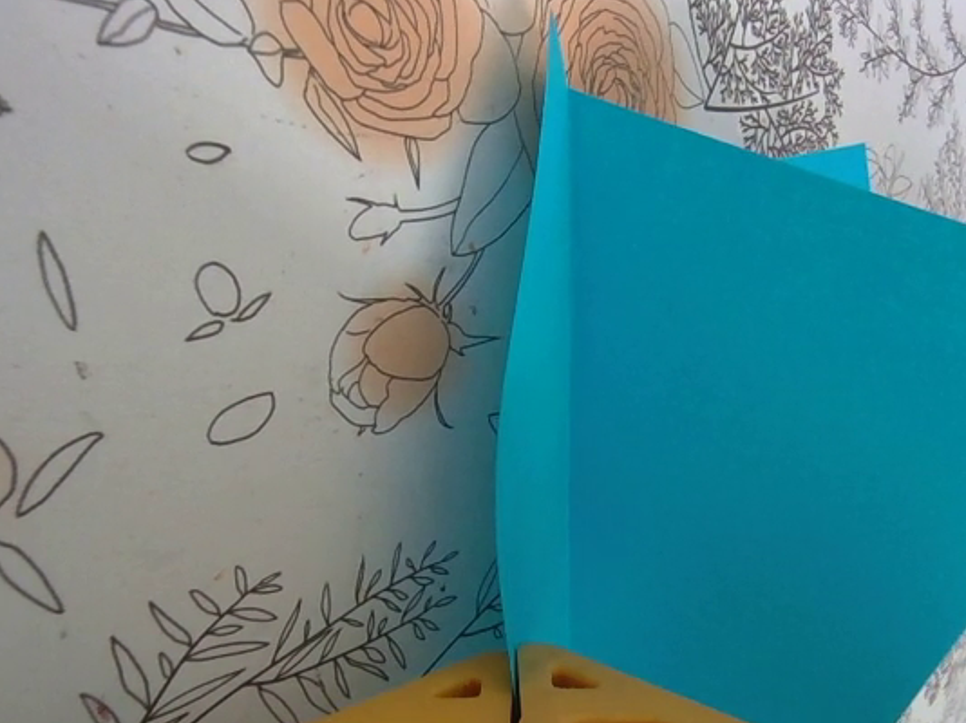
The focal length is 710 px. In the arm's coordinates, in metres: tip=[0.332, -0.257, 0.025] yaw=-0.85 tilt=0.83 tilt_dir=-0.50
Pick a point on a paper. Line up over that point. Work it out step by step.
Paper: at (793, 425)
Going straight down, the gripper lands at: (441, 643)
Error right in the picture ≈ 0.034 m
Error up in the picture ≈ 0.031 m
Picture right, in the arm's axes = (cos(yaw), sin(yaw)) = (cos(-0.85), sin(-0.85)) = (0.660, -0.751)
Picture up, in the arm's axes = (-sin(yaw), cos(yaw)) = (0.751, 0.660)
Move = error right × picture right + error up × picture up = 0.034 × (0.660, -0.751) + 0.031 × (0.751, 0.660) = (0.046, -0.005) m
Target = tip + move = (0.332, -0.257) + (0.046, -0.005) = (0.378, -0.262) m
Distance to move = √(0.046² + (-0.005)²) = 0.046 m
Lined up before moving (within 0.02 m)? 0.046 ≥ 0.02, so no
